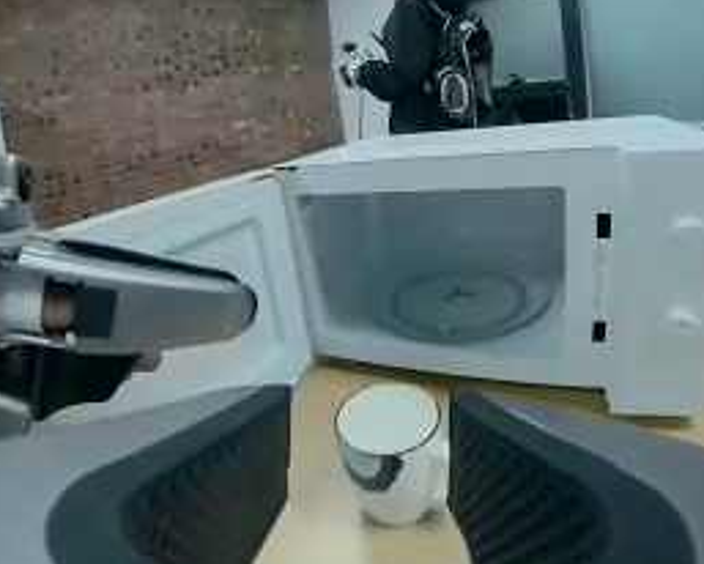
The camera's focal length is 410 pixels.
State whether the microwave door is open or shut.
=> It is open.
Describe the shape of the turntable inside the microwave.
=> The turntable is round and flat, like a disc.
Camera-to-cup located at [393, 447] range? In cm, please. Answer in JSON.
=> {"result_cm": 28}
Which of the two, the spot at [488, 321] or the spot at [576, 69], is further from the camera? Answer in JSON.
=> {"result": "spot at [576, 69]"}
Estimate the distance from the camera to the spot at [576, 72]. In cm, please. Answer in JSON.
=> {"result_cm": 204}
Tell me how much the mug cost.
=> Can't tell from the photo.
